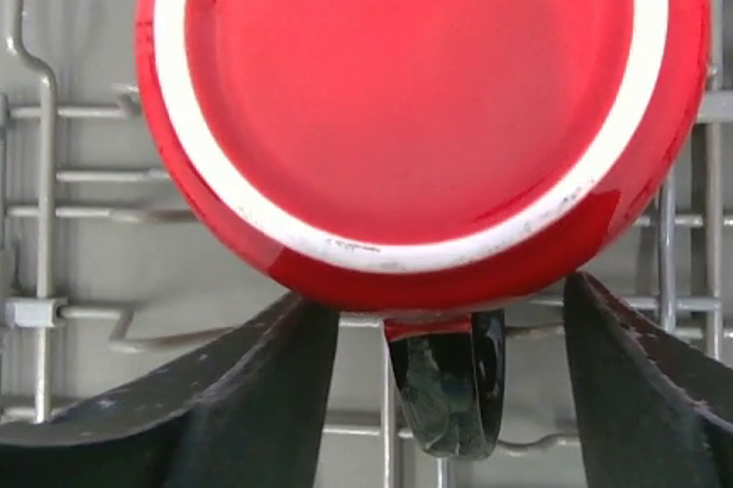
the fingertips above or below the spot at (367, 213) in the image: below
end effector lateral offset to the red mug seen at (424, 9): 0.2 cm to the left
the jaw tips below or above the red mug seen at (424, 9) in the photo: below
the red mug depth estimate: 9.2 cm
